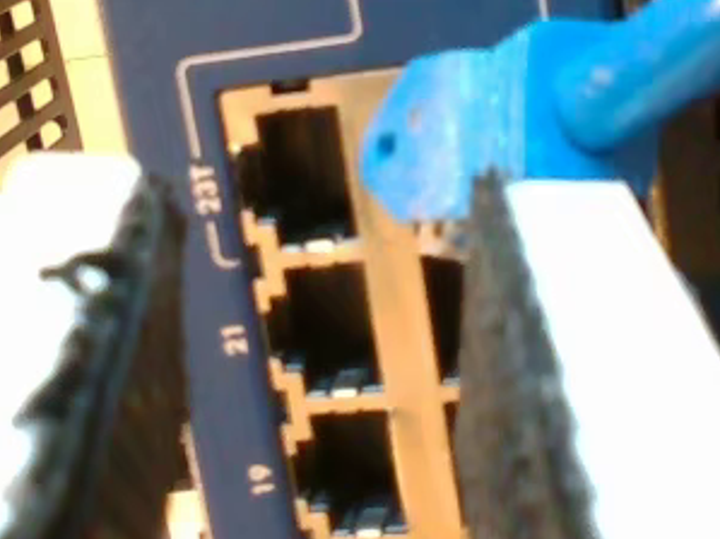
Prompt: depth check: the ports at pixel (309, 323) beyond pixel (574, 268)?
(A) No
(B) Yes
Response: B

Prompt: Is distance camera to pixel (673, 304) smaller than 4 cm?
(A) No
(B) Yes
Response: A

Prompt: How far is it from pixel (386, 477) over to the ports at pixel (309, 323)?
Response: 18 mm

